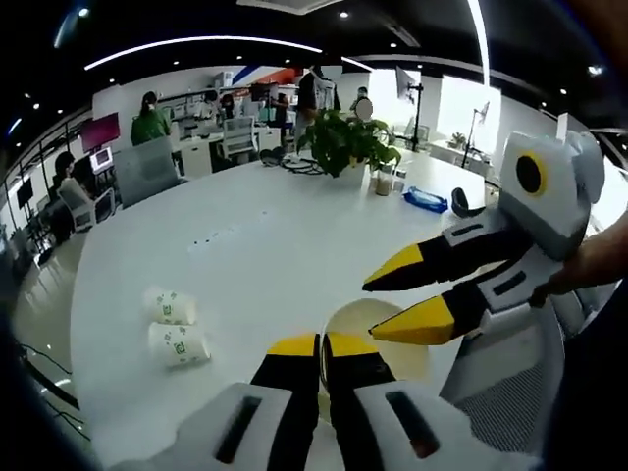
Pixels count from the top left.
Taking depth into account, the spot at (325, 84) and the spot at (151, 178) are 4.8 feet apart.
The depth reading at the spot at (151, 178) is 3.4 feet.
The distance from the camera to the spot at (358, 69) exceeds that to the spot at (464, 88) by 4.8 feet.
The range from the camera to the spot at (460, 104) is 11.6 feet.
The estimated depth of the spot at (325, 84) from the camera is 4.4 feet.
